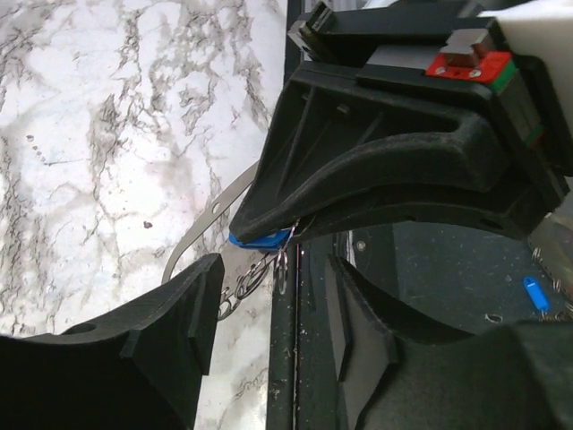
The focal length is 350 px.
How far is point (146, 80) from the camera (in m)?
0.434
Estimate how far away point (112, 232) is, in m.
0.360
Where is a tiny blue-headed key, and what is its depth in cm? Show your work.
Position in the image: (535, 293)
Edges: (527, 277), (546, 311)
Span in pixels = √((546 - 527)² + (311 - 277)²) = 39 px
True span ≈ 4.9 cm
Depth = focal length · true span / span in pixels = 350 · 4.9 / 39 = 44.0 cm
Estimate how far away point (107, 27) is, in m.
0.446
